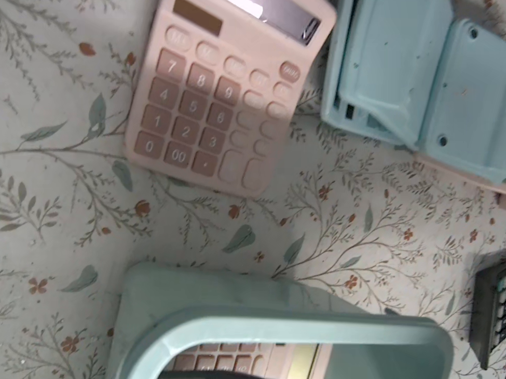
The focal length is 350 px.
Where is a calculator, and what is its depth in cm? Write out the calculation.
Position in the image: (243, 23)
Edge pixels: (150, 34), (302, 86)
Apparent span = √((302 − 150)² + (86 − 34)²) = 161 px
Actual span ≈ 11.7 cm
Depth = focal length × actual span ÷ apparent span = 350 × 11.7 ÷ 161 = 25.4 cm
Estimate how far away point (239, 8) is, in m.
0.232
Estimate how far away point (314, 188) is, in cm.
32.9
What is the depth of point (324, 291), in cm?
32.9
